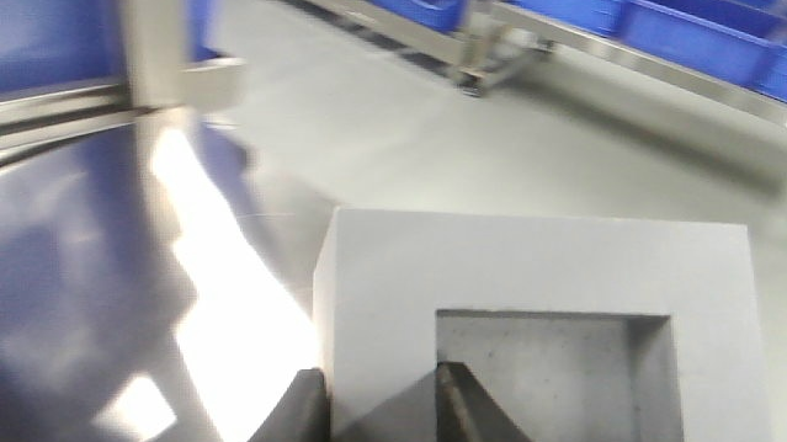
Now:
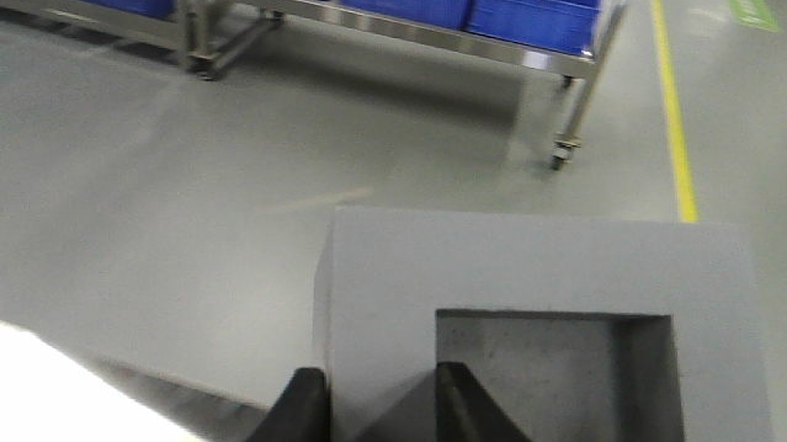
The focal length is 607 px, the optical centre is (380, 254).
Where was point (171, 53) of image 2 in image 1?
[446, 67]
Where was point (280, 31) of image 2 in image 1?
[548, 62]
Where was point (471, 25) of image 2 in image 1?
[761, 85]
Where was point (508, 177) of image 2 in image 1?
[759, 247]
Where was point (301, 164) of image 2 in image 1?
[541, 187]
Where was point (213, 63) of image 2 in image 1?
[481, 81]
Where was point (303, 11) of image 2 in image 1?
[581, 46]
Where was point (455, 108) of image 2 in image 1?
[713, 165]
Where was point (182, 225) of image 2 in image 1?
hidden
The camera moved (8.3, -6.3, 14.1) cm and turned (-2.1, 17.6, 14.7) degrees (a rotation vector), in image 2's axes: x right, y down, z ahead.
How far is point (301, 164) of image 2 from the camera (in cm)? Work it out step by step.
In image 1: (541, 187)
Lens distortion: small
Corrected for the turn = (541, 187) rotated by (2.1, -17.6, -14.7) degrees = (329, 152)
Disparity in x = 329 - 301 = 28 px
Pixels from centre = 329 - 380 = -51 px
Depth = (focal length * move right - pixels from centre * move ahead) / disparity = (607 * 8.3 - (-51) * 14.1) / 28 = (5038.1 - (-719.1)) / 28 = 5757.2 / 28 = 205.6 cm
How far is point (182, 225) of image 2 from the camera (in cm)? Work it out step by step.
In image 1: hidden, so can't triangulate
Estimated depth ~ 174.3 cm
